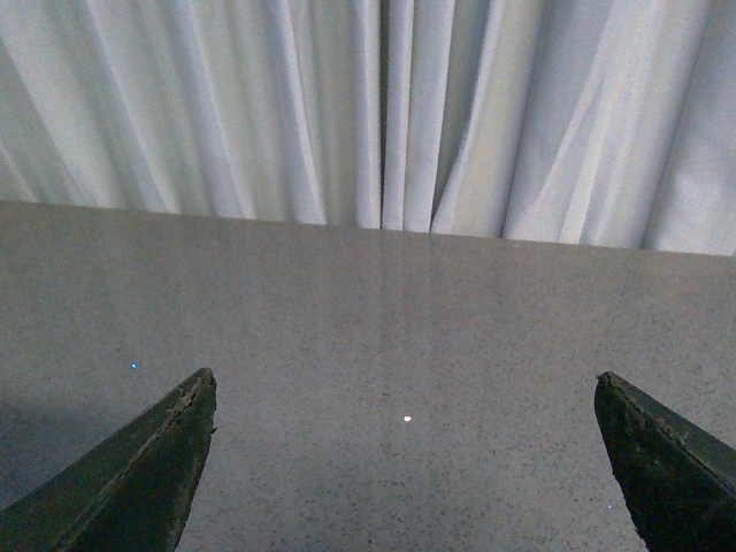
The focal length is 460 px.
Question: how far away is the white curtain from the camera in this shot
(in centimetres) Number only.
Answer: 52.0

